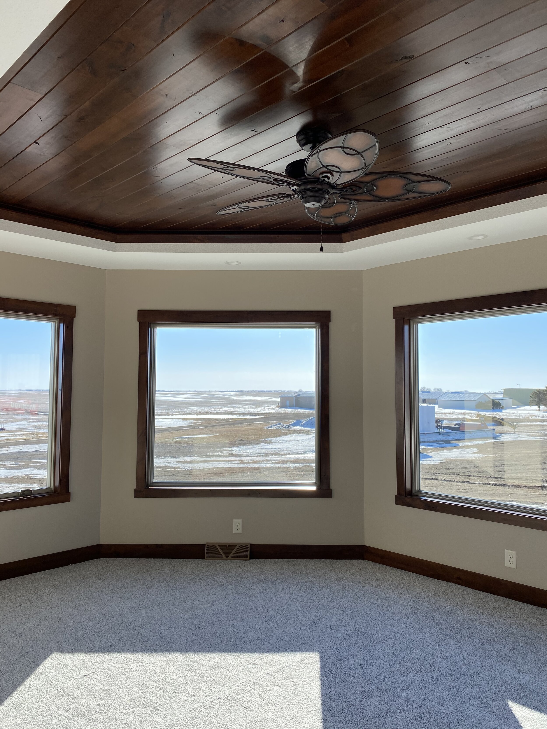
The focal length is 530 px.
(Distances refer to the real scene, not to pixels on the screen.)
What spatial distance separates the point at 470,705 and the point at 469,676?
0.25 meters

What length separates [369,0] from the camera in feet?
5.52

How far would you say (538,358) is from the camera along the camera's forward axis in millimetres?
3646

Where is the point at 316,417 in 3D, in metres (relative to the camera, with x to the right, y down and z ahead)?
(0.37, 0.46, 4.57)

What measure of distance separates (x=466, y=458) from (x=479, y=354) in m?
0.79

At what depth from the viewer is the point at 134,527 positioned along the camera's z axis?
448 cm

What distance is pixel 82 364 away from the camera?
444cm

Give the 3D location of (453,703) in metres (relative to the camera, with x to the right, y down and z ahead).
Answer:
(0.82, 1.55, 2.41)

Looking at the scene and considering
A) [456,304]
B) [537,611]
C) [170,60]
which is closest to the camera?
[170,60]

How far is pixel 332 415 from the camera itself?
14.8 feet

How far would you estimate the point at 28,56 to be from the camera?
1.96 m

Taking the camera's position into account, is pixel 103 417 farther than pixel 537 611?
Yes

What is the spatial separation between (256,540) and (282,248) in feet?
7.91

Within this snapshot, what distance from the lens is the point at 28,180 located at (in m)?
3.08

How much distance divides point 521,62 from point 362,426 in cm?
303

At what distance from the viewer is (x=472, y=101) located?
225cm

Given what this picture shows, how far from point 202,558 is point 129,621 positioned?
1233mm

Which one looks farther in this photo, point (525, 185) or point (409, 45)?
point (525, 185)

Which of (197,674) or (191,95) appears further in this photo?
(197,674)

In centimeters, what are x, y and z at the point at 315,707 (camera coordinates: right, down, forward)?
(19, 154, 237)

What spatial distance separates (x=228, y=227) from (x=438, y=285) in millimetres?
1669

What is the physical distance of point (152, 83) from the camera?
212 centimetres

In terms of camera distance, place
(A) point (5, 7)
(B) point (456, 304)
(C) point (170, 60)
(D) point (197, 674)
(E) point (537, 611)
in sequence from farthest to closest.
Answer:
(B) point (456, 304) → (E) point (537, 611) → (D) point (197, 674) → (C) point (170, 60) → (A) point (5, 7)
